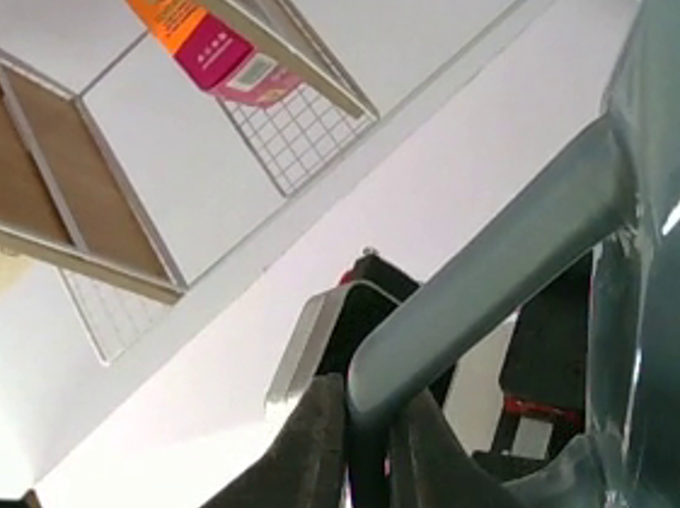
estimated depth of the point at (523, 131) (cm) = 104.7
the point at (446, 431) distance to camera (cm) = 11.5
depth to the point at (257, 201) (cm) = 62.4
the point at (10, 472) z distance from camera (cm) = 102.3
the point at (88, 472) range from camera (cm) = 102.7
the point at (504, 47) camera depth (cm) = 107.1
